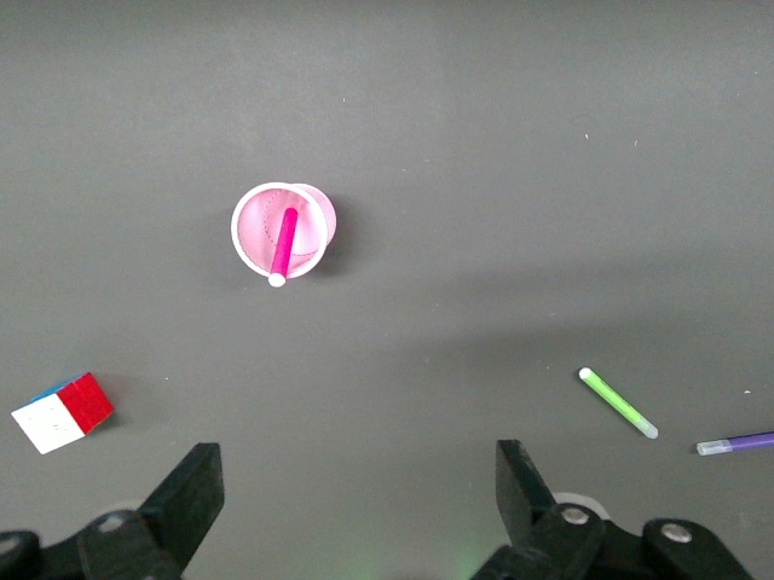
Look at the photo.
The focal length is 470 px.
For alignment with the pink marker located at (278, 274), is a left correction of the hand required? True or false? -> True
How far must the end effector move forward until its tips are level with the pink marker located at (278, 274), in centimetres? -> About 27.1 cm
